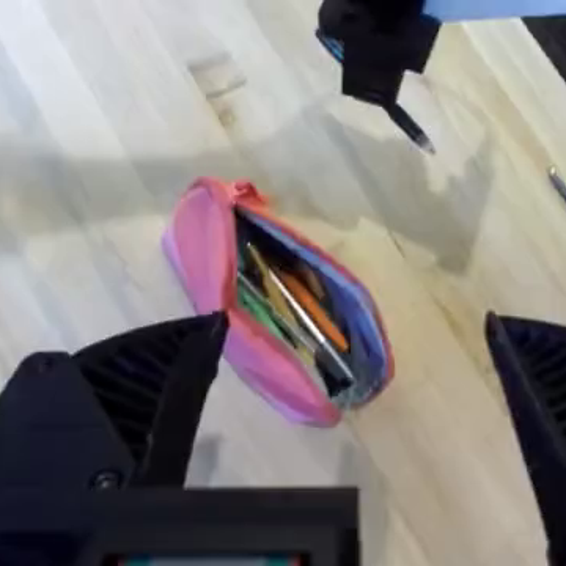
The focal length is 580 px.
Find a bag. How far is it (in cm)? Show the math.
Pixel: (255, 272)
Endpoints: (174, 216), (373, 395)
Span in pixels = √((373 − 174)² + (395 − 216)²) = 268 px
Physical span ≈ 21.6 cm
Distance from the camera = focal length × physical span / span in pixels = 580 × 21.6 / 268 = 46.7 cm
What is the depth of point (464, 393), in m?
0.534
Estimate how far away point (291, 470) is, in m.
0.470
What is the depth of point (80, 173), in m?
0.490
